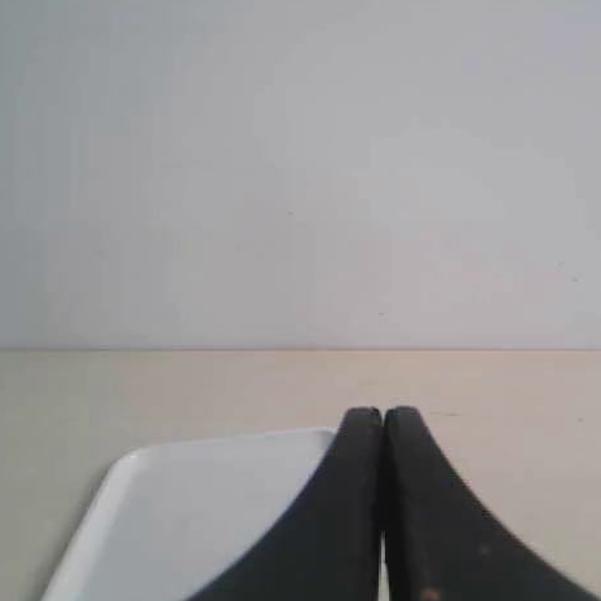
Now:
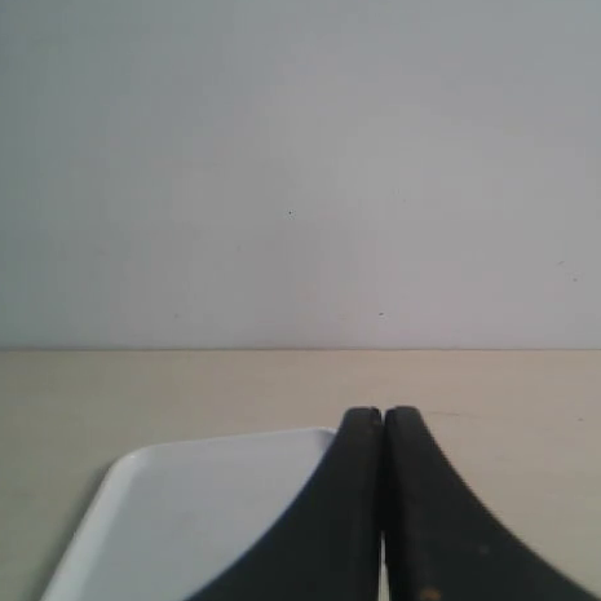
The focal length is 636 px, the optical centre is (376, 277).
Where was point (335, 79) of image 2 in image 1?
[334, 80]
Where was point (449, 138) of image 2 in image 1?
[448, 139]
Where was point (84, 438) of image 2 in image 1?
[85, 439]
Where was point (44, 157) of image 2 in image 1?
[45, 158]
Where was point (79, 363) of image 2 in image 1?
[80, 364]
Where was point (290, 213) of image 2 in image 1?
[290, 214]
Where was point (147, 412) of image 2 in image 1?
[148, 413]
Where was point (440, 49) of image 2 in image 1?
[439, 50]
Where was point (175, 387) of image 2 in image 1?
[175, 387]
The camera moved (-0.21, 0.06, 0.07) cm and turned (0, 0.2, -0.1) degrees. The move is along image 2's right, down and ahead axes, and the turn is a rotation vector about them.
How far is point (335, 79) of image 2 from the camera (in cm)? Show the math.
Same point in image 1: (334, 80)
Lens distortion: small
With the camera's turn undone = (334, 80) rotated by (0, -0.2, 0.1) degrees = (332, 80)
Disparity in x = 332 − 335 = -3 px, too small to triangulate
Estimated depth ≈ 63.0 cm
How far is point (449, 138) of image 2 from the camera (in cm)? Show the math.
Same point in image 1: (448, 139)
Lens distortion: small
With the camera's turn undone = (448, 139) rotated by (0, -0.2, 0.1) degrees = (446, 139)
Disparity in x = 446 − 449 = -3 px, too small to triangulate
Estimated depth ≈ 64.1 cm
